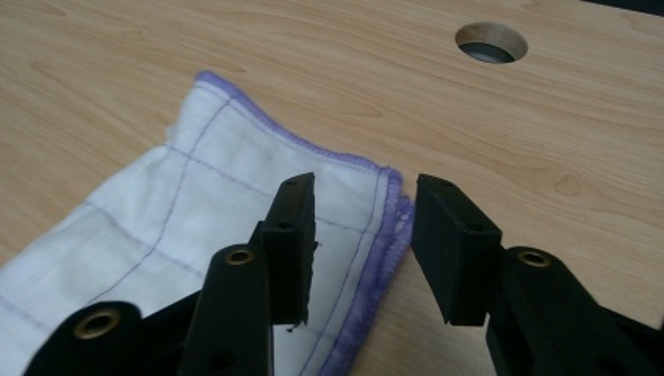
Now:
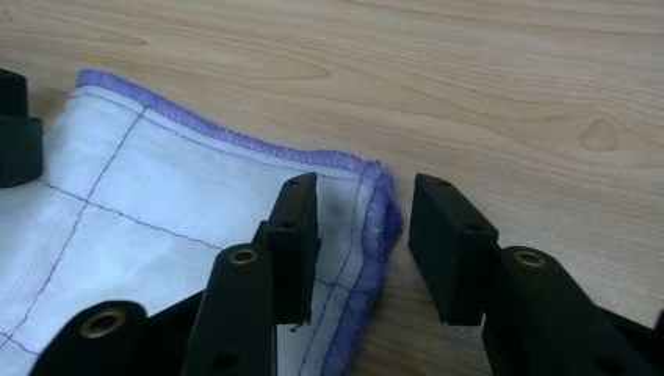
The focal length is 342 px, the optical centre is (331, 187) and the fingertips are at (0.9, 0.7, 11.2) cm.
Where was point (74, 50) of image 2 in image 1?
[191, 68]
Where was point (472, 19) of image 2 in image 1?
[488, 92]
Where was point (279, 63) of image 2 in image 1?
[345, 101]
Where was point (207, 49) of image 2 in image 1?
[292, 83]
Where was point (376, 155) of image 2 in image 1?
[398, 168]
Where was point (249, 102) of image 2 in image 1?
[322, 126]
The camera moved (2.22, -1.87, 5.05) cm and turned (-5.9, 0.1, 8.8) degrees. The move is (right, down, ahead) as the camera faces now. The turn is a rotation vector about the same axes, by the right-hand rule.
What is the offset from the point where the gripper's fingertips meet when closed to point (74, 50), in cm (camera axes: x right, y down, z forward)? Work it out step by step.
Match in image 1: (191, 68)
Lens distortion: small
Corrected for the turn = (191, 68) rotated by (5.9, -0.1, -8.8) degrees = (165, 51)
Disparity in x = 165 − 74 = 91 px
Pixels from centre = 165 − 331 = -166 px
Depth = (focal length × move right − pixels from centre × move ahead) ÷ disparity = (342 × 2.22 − (-166) × 5.05) ÷ 91 = (759.24 − (-838.3)) ÷ 91 = 1597.54 ÷ 91 = 17.6 cm
Right of the camera ≈ -13.4 cm
Down from the camera ≈ -7.1 cm
Offset = (right, down, depth) − fingertips = (-13.4, -7.1, 17.6) − (0.9, 0.7, 11.2) = (-14.3, -7.8, 6.4) cm
Between the fingers? no
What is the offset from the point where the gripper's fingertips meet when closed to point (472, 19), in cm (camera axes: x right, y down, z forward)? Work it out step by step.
Match in image 1: (488, 92)
Lens distortion: small
Corrected for the turn = (488, 92) rotated by (5.9, -0.1, -8.8) degrees = (474, 29)
Disparity in y = 29 − 19 = 10 px
Pixels from centre = 29 − 187 = -158 px
Depth = (focal length × move down − pixels from centre × move ahead) ÷ disparity = (342 × (-1.87) − (-158) × 5.05) ÷ 10 = (-639.54 − (-797.9)) ÷ 10 = 158.36 ÷ 10 = 15.8 cm
Right of the camera ≈ 6.6 cm
Down from the camera ≈ -7.9 cm
Offset = (right, down, depth) − fingertips = (6.6, -7.9, 15.8) − (0.9, 0.7, 11.2) = (5.7, -8.6, 4.6) cm
Between the fingers? no
